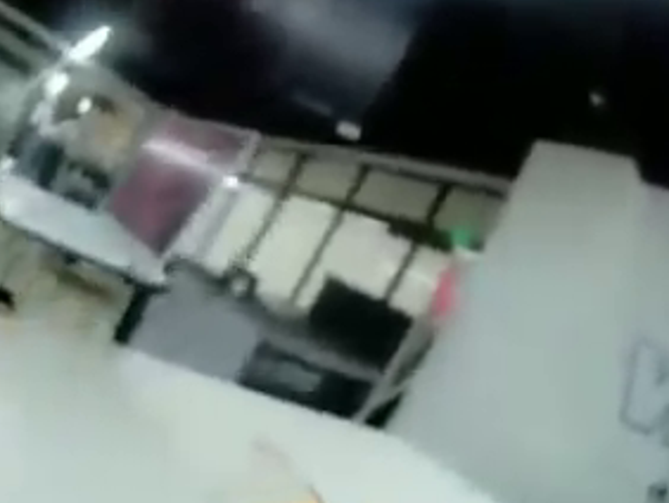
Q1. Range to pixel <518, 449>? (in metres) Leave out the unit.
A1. 2.64

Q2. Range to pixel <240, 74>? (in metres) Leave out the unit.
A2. 0.76

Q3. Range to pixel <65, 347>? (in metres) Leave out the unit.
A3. 0.57

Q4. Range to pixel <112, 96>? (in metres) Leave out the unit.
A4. 4.76

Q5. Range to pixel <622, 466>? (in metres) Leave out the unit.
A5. 2.18

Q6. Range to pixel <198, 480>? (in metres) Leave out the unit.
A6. 0.45

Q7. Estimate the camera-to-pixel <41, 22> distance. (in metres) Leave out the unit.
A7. 4.18

